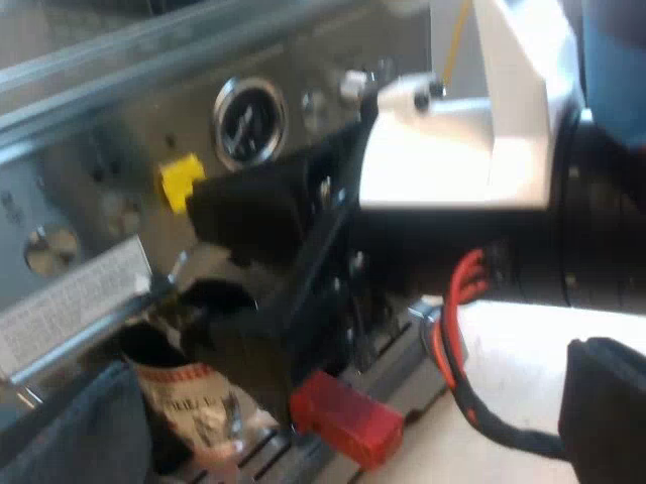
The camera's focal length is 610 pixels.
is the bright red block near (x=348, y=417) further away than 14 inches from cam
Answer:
No.
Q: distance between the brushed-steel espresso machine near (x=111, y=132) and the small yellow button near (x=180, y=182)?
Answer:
~1.5 inches.
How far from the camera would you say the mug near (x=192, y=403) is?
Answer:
~13.8 inches.
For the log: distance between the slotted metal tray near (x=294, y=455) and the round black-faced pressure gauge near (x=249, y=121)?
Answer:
~8.8 inches.
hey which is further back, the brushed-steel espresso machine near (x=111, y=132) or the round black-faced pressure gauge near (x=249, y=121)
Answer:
The round black-faced pressure gauge.
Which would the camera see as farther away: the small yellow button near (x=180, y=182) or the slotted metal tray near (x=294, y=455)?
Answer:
The slotted metal tray.
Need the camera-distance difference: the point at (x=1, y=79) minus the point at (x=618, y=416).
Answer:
~4.5 inches.
